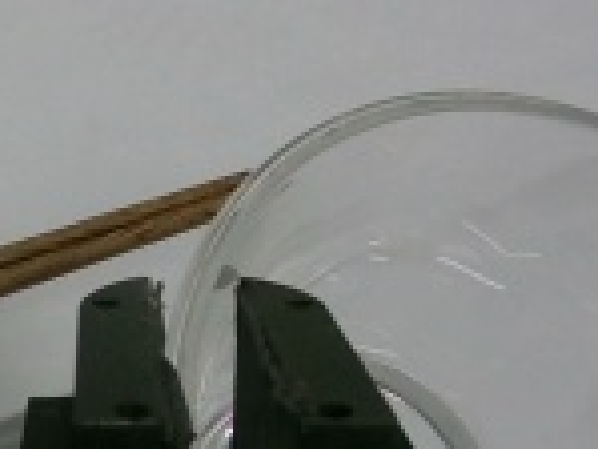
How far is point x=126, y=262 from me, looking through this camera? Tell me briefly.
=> The depth of point x=126, y=262 is 10 inches.
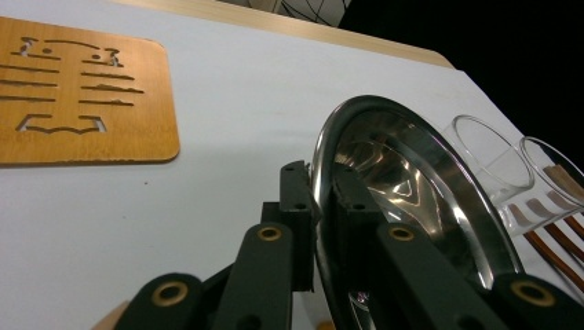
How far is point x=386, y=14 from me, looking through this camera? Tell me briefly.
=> The depth of point x=386, y=14 is 57 inches.
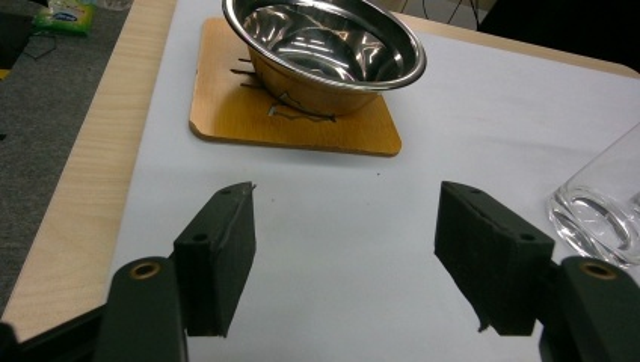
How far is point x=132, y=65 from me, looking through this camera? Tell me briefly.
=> The depth of point x=132, y=65 is 10 inches.
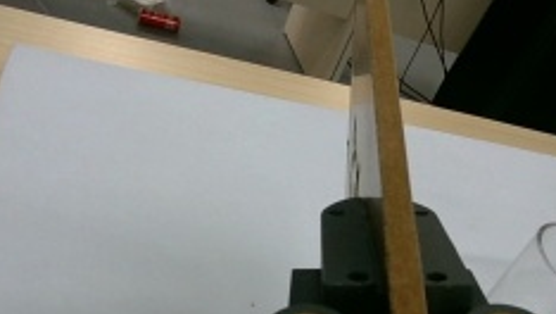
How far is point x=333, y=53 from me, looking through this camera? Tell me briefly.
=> The depth of point x=333, y=53 is 76 inches.
